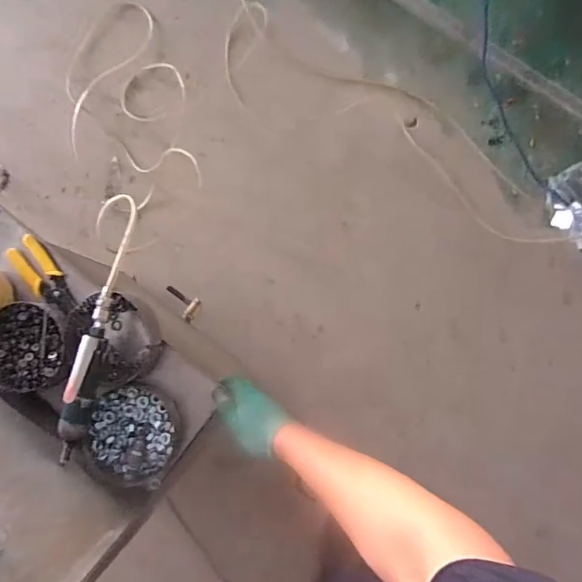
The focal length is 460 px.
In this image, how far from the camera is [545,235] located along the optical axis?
1.408 m

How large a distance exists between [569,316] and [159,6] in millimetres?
1630

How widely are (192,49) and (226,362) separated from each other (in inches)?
42.35

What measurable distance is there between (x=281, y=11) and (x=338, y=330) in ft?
3.145

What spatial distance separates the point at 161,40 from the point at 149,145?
15.96 inches

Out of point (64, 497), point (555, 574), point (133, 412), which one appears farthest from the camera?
point (555, 574)

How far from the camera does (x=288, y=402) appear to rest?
54.17 inches

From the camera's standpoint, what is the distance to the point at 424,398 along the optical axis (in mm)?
1403

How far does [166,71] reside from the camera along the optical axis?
5.048 feet

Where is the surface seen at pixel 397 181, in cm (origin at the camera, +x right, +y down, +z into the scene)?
(27.8, -29.7, 132.8)

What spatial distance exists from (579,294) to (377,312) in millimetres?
557

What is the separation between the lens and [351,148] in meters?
1.316

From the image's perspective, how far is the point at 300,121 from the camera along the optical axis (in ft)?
4.505

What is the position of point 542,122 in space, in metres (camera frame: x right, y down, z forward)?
(0.709, -0.481, 1.475)

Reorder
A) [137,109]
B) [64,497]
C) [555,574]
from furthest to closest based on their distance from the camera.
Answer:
1. [137,109]
2. [555,574]
3. [64,497]

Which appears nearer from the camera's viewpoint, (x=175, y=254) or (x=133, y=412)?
(x=133, y=412)

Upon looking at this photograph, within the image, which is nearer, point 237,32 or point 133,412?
point 133,412

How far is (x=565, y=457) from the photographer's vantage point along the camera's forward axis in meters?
1.373

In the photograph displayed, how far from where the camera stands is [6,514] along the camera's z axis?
47.0cm

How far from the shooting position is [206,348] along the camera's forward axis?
124.2cm

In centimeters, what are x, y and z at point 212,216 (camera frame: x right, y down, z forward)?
(-24.1, -22.1, 136.3)

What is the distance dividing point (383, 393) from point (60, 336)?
39.52 inches

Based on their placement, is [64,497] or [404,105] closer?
[64,497]
